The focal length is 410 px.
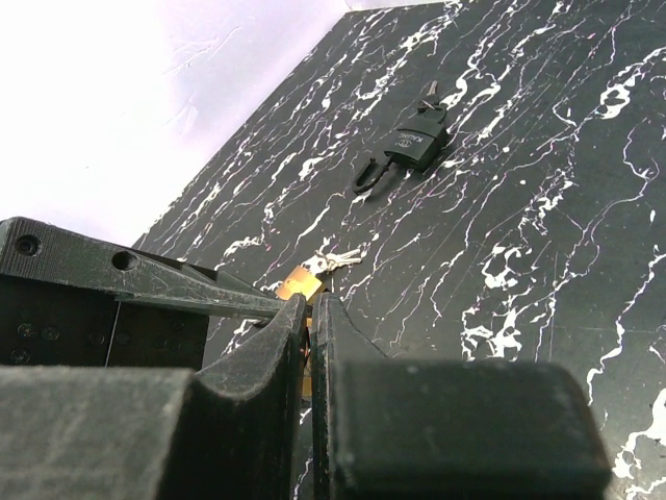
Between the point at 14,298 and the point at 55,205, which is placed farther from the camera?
the point at 55,205

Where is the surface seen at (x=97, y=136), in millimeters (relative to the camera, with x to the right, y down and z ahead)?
(-373, -184, 640)

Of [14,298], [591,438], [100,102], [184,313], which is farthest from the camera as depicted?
[100,102]

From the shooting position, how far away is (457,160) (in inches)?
16.68

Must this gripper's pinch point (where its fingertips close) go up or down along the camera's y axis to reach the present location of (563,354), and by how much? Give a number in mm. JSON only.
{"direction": "down", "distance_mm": 51}

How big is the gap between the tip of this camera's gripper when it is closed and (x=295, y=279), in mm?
279

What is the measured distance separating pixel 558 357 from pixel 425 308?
107 mm

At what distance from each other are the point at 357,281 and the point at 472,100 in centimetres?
25.0

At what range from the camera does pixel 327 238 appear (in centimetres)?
45.9

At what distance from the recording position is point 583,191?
0.332 m

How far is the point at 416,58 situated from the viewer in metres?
0.573

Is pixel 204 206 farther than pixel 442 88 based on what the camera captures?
Yes

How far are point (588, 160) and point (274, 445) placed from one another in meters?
0.375

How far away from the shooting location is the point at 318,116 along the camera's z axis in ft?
2.045

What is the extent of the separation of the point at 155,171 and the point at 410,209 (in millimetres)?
495

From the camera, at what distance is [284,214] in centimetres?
52.5

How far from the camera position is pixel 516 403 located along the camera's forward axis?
32 mm

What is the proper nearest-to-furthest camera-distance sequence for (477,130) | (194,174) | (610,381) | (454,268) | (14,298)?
(14,298), (610,381), (454,268), (477,130), (194,174)

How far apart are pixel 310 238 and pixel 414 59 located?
30.8 cm

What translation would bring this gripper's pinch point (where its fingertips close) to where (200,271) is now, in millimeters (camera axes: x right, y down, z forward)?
(-60, -8, 59)

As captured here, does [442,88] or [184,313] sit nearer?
[184,313]

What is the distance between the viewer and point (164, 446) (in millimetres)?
31

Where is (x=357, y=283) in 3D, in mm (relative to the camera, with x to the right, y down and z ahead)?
(23, 29, 400)

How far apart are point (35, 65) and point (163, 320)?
57.7 cm

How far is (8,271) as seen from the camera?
14.5 centimetres

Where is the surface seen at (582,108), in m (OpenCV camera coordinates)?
(0.233, -0.136, 0.379)

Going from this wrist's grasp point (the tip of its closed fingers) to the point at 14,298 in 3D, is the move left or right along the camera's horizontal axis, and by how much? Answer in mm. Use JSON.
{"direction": "left", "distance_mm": 114}
